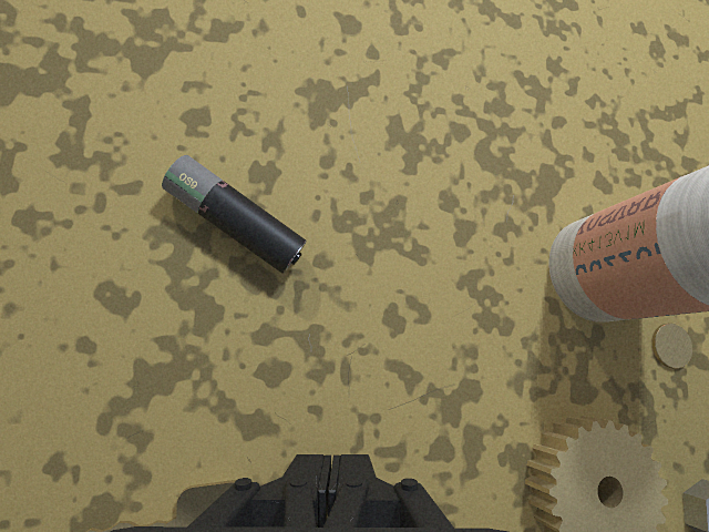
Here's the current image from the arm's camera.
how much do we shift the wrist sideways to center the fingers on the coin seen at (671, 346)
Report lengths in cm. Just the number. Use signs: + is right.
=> 13.9
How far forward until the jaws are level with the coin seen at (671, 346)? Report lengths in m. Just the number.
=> 0.045
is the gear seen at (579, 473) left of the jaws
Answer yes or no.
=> No.
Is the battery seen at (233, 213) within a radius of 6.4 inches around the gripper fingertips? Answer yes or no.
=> Yes.
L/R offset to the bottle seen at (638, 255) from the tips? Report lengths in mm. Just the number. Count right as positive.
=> 98
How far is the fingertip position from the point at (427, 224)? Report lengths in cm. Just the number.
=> 9.6
